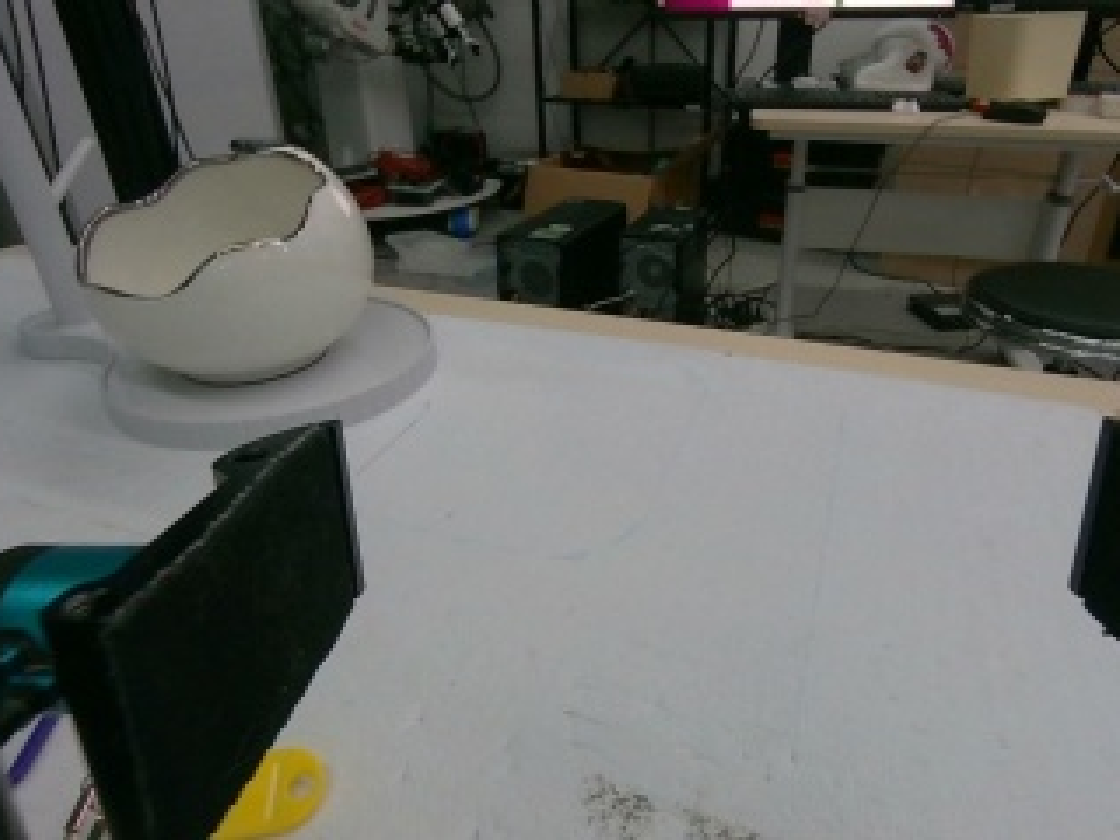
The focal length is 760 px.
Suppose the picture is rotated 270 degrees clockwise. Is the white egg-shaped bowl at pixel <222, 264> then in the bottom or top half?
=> Bottom
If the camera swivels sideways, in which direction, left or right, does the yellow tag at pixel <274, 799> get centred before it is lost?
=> Left
